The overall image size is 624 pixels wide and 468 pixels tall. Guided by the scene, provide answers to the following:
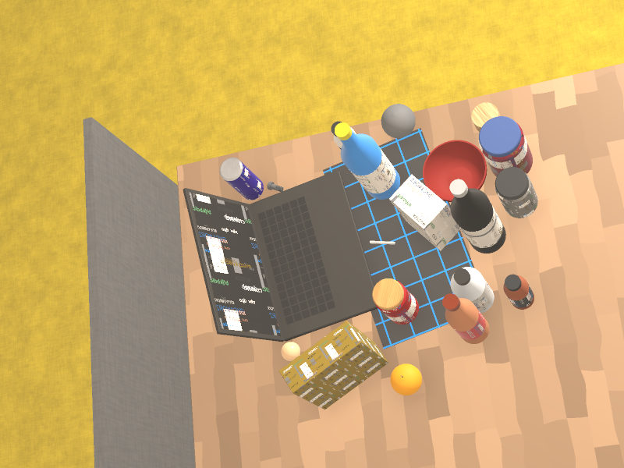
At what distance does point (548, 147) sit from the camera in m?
2.357

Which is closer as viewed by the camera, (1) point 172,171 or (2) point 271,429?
(2) point 271,429

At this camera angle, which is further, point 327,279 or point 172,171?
point 172,171

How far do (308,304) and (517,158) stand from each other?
0.530 meters

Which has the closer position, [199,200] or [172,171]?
[199,200]

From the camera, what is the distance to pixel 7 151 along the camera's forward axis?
12.914ft

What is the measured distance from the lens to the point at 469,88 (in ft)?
11.338

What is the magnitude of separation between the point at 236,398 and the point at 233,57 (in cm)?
163.6

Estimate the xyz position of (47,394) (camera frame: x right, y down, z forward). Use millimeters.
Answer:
(-829, 504, 3604)

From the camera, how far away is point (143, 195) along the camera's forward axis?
2555mm

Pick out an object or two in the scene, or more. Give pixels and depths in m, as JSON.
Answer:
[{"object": "jar", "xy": [505, 145], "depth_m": 2.227}, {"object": "bottle", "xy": [367, 163], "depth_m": 2.263}]

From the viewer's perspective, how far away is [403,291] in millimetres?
2235

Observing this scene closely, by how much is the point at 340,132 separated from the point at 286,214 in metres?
0.360

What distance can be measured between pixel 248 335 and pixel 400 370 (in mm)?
315

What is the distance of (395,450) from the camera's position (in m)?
2.272

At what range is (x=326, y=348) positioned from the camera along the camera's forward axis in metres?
2.168

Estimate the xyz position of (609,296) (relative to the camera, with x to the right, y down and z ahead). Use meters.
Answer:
(0.578, 0.120, 2.228)

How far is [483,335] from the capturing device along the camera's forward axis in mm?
2257
